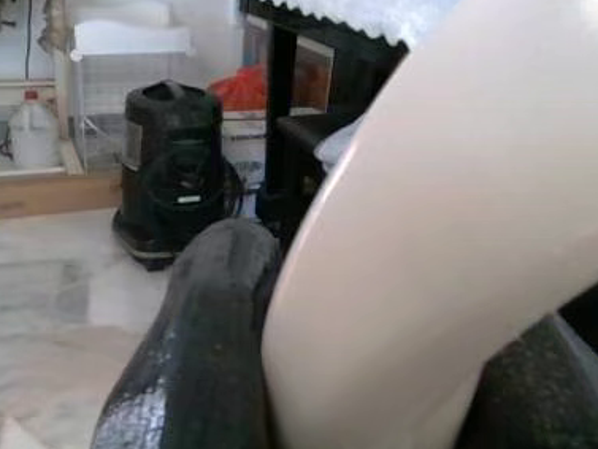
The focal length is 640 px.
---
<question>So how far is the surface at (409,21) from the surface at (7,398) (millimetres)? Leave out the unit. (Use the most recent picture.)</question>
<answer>925</answer>
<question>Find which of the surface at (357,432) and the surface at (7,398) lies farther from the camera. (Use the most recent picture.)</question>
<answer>surface at (7,398)</answer>
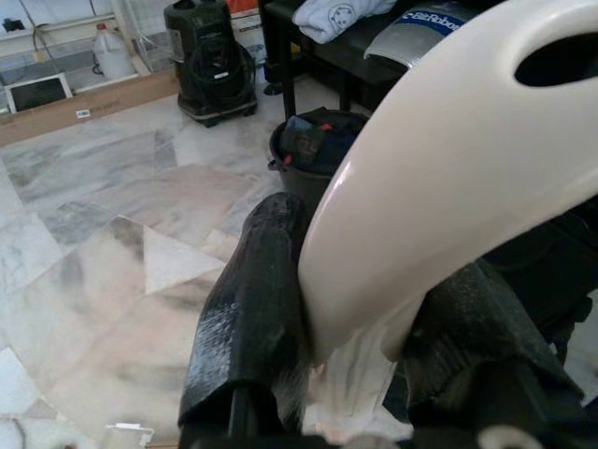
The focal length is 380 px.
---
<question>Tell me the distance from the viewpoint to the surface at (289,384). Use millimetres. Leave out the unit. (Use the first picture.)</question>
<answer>59</answer>
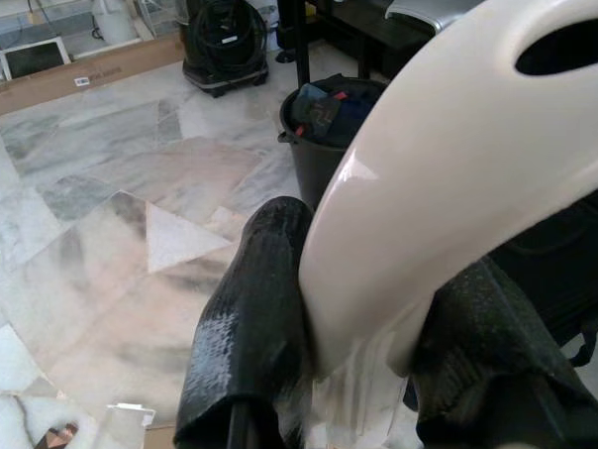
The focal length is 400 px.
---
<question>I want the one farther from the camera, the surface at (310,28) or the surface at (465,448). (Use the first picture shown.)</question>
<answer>surface at (310,28)</answer>
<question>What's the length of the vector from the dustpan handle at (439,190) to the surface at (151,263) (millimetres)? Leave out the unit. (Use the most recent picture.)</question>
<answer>972</answer>
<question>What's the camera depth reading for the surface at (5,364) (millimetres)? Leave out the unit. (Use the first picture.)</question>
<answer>1144</answer>
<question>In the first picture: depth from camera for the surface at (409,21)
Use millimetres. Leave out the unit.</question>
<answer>1021</answer>
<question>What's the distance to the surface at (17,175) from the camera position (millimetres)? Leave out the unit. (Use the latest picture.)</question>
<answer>1193</answer>
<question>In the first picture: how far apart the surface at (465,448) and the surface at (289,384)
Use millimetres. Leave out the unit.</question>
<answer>22</answer>
